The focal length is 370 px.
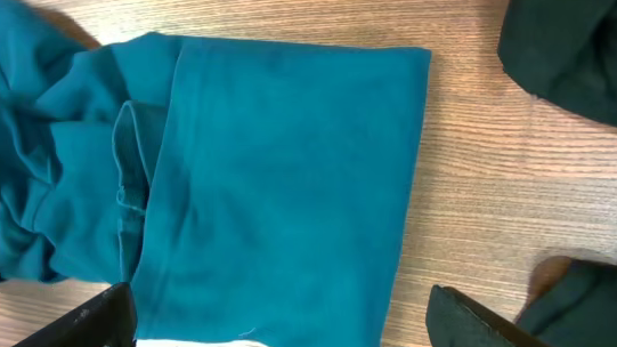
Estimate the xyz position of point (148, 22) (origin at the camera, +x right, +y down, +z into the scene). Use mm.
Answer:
(-130, -123, 291)

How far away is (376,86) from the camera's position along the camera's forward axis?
228mm

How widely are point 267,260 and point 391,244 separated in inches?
3.13

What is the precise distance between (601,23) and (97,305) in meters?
0.270

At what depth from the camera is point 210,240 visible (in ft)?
0.796

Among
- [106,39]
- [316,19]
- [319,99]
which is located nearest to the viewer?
[319,99]

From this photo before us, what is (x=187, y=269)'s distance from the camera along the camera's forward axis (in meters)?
0.243

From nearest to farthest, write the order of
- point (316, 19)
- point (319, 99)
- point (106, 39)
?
point (319, 99) → point (316, 19) → point (106, 39)

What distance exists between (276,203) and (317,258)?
0.142ft

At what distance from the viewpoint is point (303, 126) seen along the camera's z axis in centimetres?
23.6

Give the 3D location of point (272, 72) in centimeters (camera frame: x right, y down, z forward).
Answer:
(-2.4, -6.6, 23.9)

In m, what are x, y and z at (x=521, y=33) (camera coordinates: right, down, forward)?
(0.122, -0.080, 0.216)

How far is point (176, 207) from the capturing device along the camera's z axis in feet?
0.793

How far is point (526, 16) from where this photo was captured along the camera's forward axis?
0.213 m

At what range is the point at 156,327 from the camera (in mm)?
247

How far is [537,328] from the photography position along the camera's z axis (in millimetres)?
241

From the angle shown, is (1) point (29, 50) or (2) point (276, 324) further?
(1) point (29, 50)

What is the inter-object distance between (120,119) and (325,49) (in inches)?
5.77

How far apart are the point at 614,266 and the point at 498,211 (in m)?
0.070

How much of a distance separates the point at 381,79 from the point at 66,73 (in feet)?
0.795

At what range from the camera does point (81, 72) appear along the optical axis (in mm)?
271

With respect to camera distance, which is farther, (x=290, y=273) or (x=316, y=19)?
(x=316, y=19)

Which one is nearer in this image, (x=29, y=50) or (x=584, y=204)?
(x=584, y=204)
